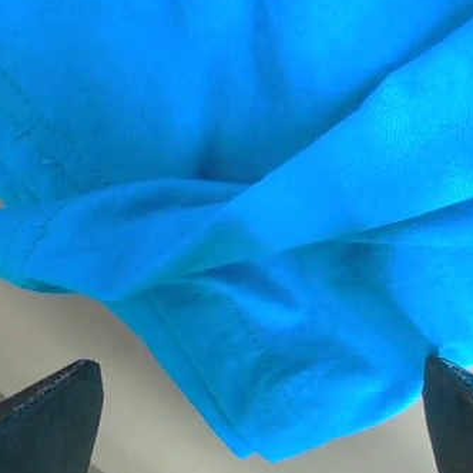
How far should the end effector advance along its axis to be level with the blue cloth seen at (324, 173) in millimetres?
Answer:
about 14 mm
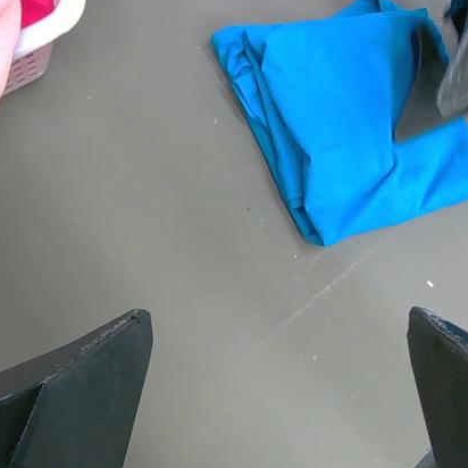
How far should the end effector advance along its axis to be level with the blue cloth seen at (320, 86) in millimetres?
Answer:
about 301 mm
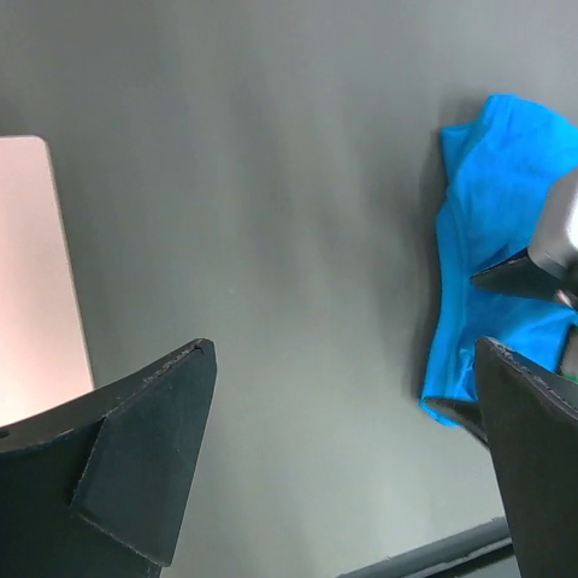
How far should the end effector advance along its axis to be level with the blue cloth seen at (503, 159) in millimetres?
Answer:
about 218 mm
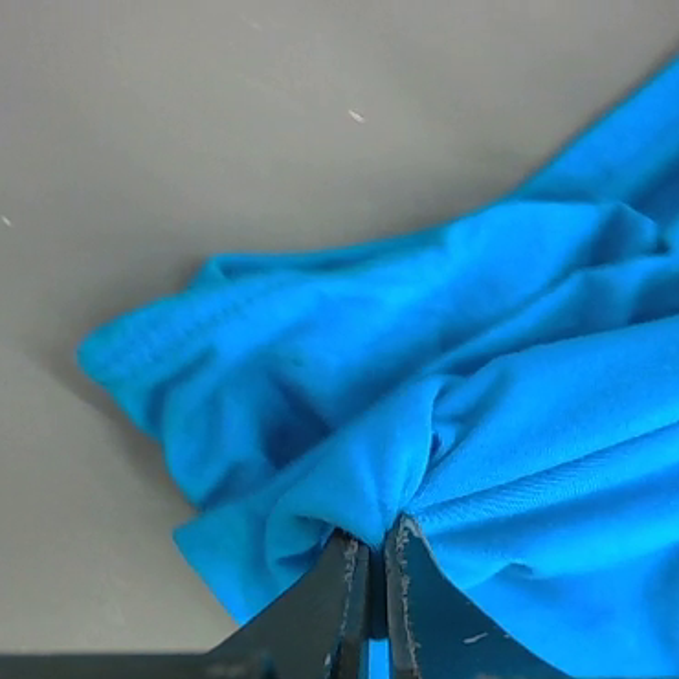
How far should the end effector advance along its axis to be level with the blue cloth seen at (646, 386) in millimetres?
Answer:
about 29 mm
